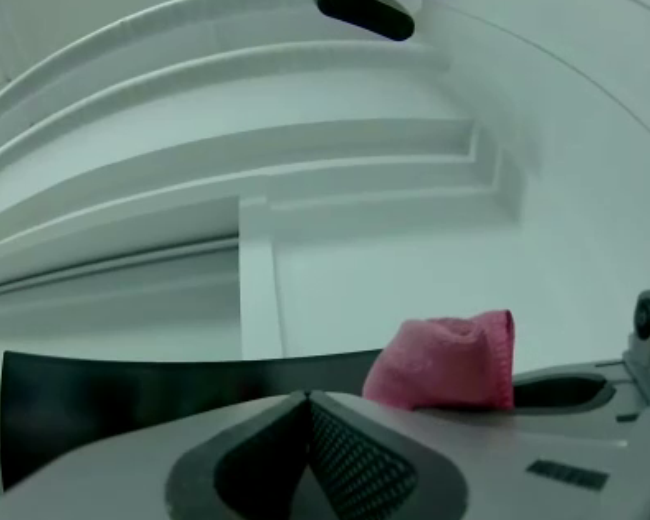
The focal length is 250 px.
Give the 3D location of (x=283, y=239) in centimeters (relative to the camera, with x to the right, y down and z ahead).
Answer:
(-11.9, -6.1, 71.4)

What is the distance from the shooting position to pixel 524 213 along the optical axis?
0.78 metres

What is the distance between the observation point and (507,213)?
82.0 cm

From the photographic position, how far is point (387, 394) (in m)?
0.12

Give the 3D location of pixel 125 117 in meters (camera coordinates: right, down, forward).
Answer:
(-0.770, -0.577, 0.729)

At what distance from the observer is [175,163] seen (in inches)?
31.62

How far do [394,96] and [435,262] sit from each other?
28.73 inches

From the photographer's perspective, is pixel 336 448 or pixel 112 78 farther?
pixel 112 78

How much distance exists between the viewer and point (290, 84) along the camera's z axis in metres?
0.86

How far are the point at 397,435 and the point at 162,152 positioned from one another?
1.02 metres

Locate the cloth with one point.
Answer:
(445, 361)

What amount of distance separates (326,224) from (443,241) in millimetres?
363

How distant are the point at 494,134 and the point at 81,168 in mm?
1658

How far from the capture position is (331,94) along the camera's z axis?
91.5 cm

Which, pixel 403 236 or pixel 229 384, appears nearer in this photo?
pixel 229 384

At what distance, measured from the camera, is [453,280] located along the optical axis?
67.2 centimetres

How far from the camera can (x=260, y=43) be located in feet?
3.18
